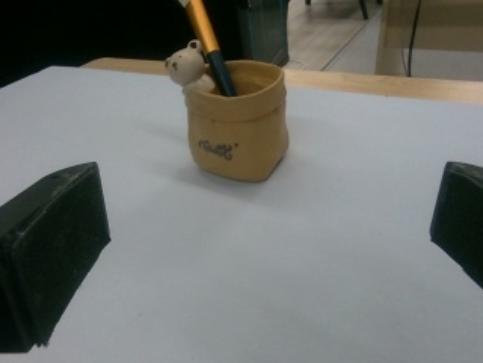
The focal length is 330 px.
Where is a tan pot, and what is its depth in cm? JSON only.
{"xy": [237, 132], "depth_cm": 24.2}
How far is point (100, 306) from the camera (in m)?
0.200
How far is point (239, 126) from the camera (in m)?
0.239
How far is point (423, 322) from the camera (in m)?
0.163
